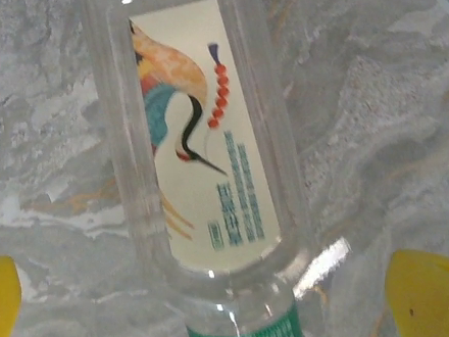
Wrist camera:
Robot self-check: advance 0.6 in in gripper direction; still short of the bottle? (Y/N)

Y

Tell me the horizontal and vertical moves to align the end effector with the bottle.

right by 0.1 in / up by 0.5 in

